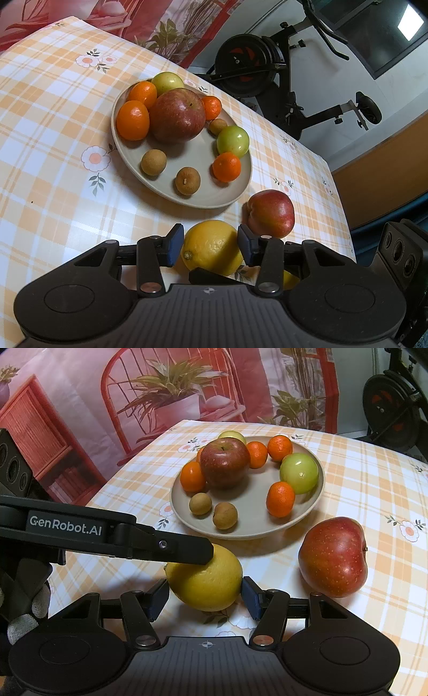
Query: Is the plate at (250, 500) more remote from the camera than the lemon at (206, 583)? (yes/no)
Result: yes
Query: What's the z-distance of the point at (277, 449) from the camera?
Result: 237 mm
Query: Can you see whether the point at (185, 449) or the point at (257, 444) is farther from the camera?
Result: the point at (185, 449)
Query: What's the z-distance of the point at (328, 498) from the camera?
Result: 205 mm
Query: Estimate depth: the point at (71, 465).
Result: 508 mm
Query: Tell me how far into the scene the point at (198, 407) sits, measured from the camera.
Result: 535 mm
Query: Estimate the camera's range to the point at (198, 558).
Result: 122 mm
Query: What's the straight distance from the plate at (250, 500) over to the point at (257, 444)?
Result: 83 mm
